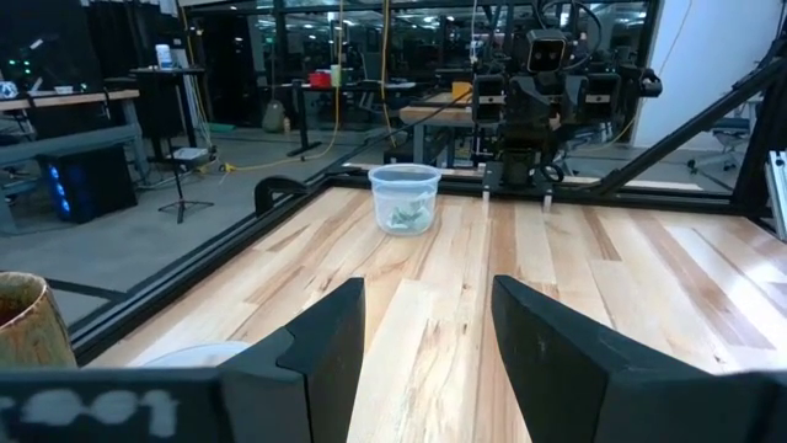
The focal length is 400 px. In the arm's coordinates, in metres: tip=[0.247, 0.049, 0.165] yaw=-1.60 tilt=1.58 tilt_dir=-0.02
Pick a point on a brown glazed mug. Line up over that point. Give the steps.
Brown glazed mug: pixel (33, 331)
Where the gripper would land: below the picture
Offset right in the picture ≈ -0.212 m
Offset up in the picture ≈ 0.088 m
Picture right, in the arm's axes = (cos(yaw), sin(yaw)) = (cos(-1.60), sin(-1.60)) = (-0.029, -1.000)
Picture up, in the arm's axes = (-sin(yaw), cos(yaw)) = (1.000, -0.029)
Move = offset right · picture right + offset up · picture up = -0.212 · (-0.029, -1.000) + 0.088 · (1.000, -0.029) = (0.094, 0.209) m
New position = tip + move = (0.247, 0.049) + (0.094, 0.209) = (0.341, 0.258) m
Length of the move = √(0.094² + 0.209²) = 0.229 m
Lined up already (within 0.02 m)? 0.229 ≥ 0.02, so no
